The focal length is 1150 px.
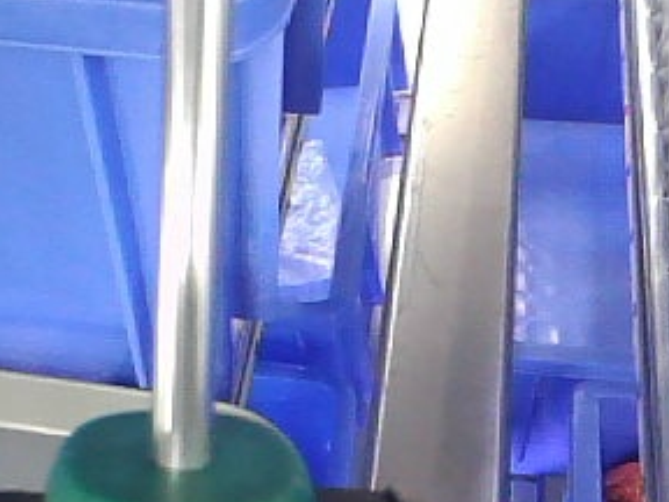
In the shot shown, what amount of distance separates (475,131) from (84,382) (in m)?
0.175

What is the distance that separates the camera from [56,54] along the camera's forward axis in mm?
258

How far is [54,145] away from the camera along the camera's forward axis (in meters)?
0.283

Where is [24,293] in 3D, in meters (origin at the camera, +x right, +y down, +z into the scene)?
(-0.091, 0.013, 0.330)

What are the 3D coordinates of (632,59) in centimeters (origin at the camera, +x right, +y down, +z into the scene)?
(13.6, -8.8, 55.9)

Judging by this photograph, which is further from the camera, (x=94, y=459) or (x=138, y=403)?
(x=138, y=403)

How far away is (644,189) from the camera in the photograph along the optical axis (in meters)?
0.490

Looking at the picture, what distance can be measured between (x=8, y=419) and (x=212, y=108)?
0.879 feet

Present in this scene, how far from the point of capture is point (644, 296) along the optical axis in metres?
0.461

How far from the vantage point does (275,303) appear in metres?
0.382

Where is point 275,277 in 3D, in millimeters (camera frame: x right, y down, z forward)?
(-19, 9, 370)

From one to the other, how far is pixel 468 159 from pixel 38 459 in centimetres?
18.6

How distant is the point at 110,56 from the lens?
25.7 cm

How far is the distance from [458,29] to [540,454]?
1.740ft

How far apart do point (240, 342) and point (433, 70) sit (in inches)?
5.93

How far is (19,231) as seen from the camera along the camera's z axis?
1.015 ft

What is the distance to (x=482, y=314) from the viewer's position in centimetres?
37.4

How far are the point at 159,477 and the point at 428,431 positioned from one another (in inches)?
9.63

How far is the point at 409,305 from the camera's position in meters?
0.377
